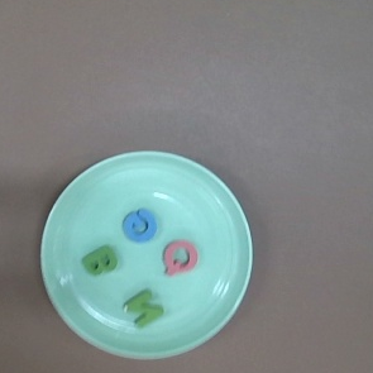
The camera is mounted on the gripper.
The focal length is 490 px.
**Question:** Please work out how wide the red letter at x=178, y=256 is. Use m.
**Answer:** Approximately 0.033m.

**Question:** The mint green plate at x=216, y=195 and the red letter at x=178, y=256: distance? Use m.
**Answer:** Approximately 0.069m.

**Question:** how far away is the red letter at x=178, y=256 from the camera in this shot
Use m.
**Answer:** Approximately 0.476m.

